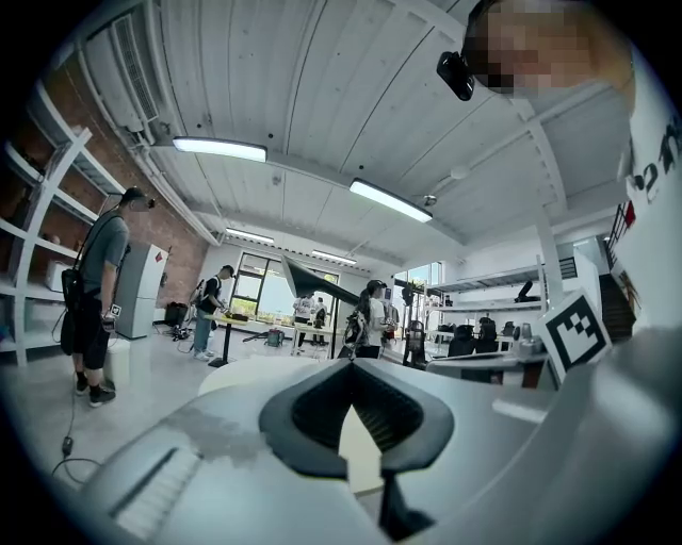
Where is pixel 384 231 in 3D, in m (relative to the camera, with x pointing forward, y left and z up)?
(2.887, -0.743, 0.823)

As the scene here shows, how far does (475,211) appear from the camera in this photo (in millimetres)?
1827

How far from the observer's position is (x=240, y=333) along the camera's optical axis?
11.659 ft

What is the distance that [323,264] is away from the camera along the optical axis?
4755 mm

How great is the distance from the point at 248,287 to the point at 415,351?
4.306m

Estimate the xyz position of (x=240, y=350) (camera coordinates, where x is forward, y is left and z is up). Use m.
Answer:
(2.511, 1.923, -1.396)

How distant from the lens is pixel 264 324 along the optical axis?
4145 millimetres

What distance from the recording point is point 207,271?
3.539 metres

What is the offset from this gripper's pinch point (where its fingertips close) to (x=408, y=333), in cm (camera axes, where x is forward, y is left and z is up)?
(192.1, -86.7, -74.1)

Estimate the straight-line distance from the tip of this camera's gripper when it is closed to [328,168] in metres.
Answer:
2.060

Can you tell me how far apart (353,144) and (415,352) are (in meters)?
2.593

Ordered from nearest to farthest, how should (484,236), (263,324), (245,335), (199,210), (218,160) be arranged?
1. (218,160)
2. (484,236)
3. (199,210)
4. (245,335)
5. (263,324)

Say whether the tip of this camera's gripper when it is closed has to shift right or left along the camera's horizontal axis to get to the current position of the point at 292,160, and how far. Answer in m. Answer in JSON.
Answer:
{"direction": "left", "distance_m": 0.588}

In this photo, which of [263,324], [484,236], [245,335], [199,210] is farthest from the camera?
[263,324]

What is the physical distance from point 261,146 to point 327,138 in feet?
2.108

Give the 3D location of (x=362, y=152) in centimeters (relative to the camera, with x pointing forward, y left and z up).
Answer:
(143.2, -19.3, 128.5)

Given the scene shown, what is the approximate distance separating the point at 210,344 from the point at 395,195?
3823mm

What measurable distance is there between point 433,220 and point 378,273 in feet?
8.737

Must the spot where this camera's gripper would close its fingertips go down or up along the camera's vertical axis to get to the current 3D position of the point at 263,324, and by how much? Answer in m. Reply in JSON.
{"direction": "down", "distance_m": 1.317}

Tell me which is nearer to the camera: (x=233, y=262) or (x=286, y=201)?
(x=286, y=201)

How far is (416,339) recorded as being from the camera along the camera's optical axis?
77.87 inches

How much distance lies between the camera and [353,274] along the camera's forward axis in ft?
16.105

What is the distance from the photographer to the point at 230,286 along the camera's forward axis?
390.7cm

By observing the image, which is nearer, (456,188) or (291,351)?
(456,188)

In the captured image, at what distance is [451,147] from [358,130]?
2.962ft

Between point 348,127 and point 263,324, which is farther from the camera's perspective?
point 263,324

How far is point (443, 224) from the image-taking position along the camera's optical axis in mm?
2301
